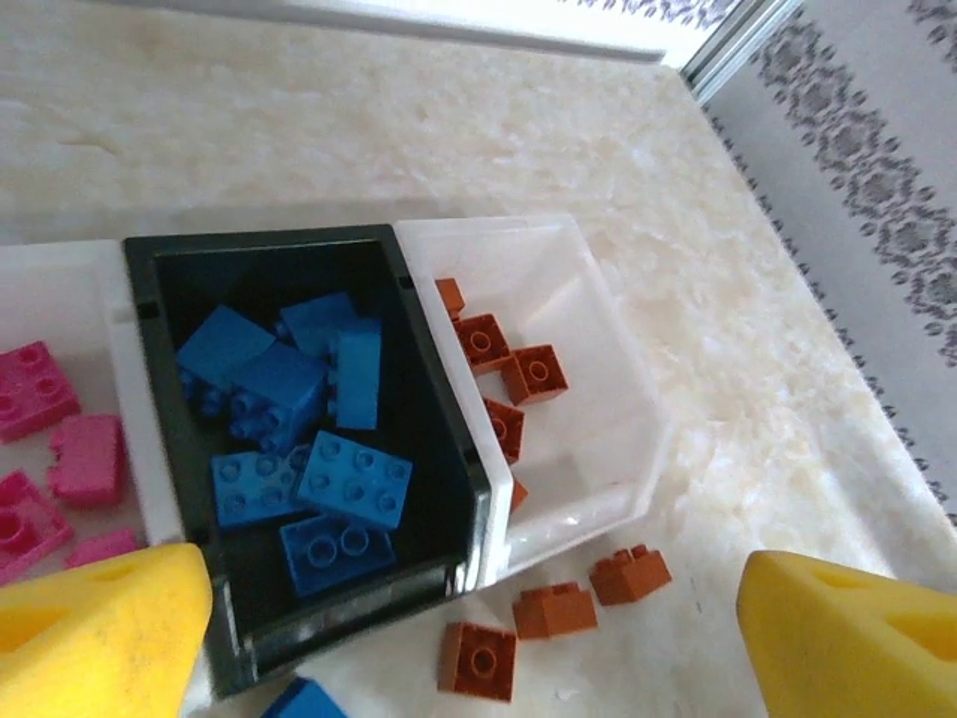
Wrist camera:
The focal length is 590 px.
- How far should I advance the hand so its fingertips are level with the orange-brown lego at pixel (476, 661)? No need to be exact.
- 12 centimetres in the pointing direction.
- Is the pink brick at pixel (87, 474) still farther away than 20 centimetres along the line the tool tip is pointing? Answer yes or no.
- No
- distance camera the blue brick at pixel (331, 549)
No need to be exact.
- Looks like 27 centimetres.
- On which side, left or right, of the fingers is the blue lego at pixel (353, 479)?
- Left, no doubt.
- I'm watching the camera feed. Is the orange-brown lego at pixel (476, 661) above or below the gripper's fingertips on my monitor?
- The orange-brown lego at pixel (476, 661) appears below the gripper's fingertips in the photo.
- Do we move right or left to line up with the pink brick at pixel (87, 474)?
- I'm going with left.
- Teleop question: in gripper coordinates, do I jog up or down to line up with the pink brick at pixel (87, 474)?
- For pointing at the pink brick at pixel (87, 474), the required vertical shift in the gripper frame is down.
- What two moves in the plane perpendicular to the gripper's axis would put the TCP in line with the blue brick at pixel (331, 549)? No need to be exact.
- In the end effector's frame, pointing the fingers straight at the blue brick at pixel (331, 549) calls for a shift of 7 centimetres to the left and 12 centimetres down.
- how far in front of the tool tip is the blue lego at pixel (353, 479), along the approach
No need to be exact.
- 15 centimetres from the fingertips.
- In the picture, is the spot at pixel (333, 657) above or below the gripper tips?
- In the picture, the spot at pixel (333, 657) is below the gripper tips.
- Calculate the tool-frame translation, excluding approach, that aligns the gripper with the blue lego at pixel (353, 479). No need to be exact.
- The in-plane displacement from the gripper axis to the blue lego at pixel (353, 479) amounts to 5 centimetres to the left and 9 centimetres down.
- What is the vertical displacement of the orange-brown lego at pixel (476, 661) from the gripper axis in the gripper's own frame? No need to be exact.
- Offset is 18 centimetres down.
